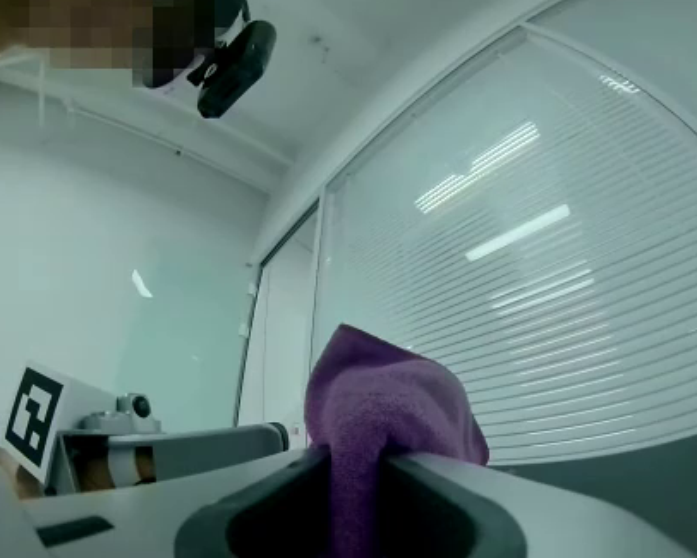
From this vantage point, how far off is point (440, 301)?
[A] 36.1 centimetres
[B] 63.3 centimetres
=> B
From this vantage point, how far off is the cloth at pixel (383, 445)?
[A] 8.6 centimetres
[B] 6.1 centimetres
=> A
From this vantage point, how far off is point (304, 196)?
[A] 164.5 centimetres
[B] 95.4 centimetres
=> A
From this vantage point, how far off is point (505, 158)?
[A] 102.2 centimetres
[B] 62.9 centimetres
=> B
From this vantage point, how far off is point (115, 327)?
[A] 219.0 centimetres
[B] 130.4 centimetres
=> B
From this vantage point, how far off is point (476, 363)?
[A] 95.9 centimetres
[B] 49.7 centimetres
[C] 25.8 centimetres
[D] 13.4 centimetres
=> B
